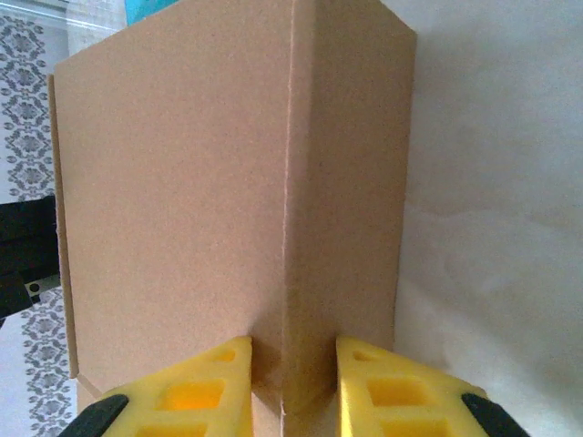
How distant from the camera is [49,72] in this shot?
672 millimetres

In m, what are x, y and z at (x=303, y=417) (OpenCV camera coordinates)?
(0.003, 0.046, 0.083)

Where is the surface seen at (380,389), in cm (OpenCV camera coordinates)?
(1.7, 3.2, 6.9)

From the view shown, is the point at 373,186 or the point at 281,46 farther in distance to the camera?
the point at 373,186

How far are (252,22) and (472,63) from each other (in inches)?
2.25

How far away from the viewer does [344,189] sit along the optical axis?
8.4cm

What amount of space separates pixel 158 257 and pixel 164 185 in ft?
0.080

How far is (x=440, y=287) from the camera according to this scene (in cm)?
10.4

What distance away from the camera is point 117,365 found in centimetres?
14.9

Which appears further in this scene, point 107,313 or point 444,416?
point 107,313

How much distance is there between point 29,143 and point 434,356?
2.610ft

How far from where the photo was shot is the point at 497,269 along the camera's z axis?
91mm

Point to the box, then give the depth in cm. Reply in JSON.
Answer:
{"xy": [229, 173], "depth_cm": 8.7}

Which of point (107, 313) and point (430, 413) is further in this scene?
point (107, 313)

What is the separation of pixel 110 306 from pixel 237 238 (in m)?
0.093

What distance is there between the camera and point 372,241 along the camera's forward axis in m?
0.097

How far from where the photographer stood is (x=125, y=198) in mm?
127

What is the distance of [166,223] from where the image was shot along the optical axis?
0.110m
